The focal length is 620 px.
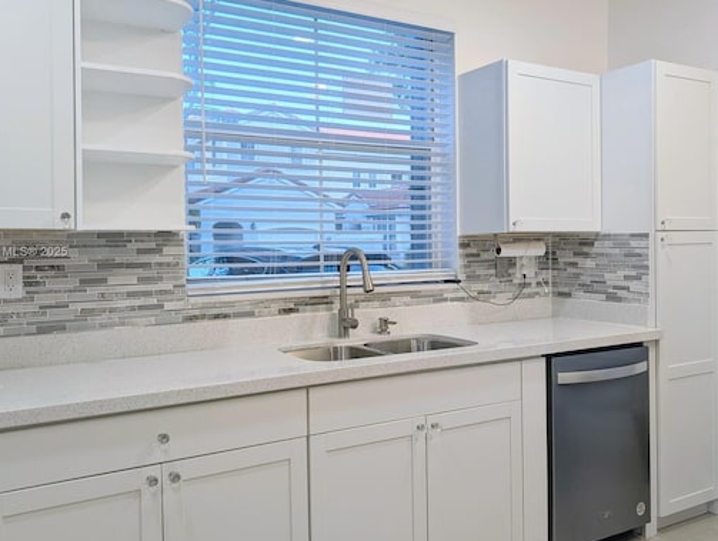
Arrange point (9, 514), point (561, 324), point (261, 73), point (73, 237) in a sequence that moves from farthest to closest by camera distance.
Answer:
point (561, 324)
point (261, 73)
point (73, 237)
point (9, 514)

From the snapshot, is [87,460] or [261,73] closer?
[87,460]

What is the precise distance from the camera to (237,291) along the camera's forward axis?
8.07 feet

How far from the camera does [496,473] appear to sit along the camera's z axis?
2334 mm

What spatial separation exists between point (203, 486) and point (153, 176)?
1096 millimetres

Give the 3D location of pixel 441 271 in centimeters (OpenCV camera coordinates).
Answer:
(40, 1, 301)

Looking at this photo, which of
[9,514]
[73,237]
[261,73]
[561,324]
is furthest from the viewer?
[561,324]

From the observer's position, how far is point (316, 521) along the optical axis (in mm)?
1960

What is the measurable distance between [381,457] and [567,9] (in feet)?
8.53

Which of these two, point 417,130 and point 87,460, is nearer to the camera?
point 87,460

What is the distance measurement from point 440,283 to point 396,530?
3.98 ft

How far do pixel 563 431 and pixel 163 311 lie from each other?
1621mm

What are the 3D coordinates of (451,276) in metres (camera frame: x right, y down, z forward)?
(0.45, 0.03, 3.02)

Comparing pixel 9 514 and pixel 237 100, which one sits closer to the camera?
pixel 9 514

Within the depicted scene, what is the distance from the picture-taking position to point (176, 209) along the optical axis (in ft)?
7.41

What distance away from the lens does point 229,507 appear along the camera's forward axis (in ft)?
5.96

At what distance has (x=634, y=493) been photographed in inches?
106

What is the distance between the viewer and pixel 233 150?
96.8 inches

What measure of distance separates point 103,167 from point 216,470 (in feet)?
3.61

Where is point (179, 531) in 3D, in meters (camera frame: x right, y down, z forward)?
(-0.51, 0.73, 1.74)

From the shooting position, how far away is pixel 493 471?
91.6 inches

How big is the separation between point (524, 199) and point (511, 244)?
1.08 feet

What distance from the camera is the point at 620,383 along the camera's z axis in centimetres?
264
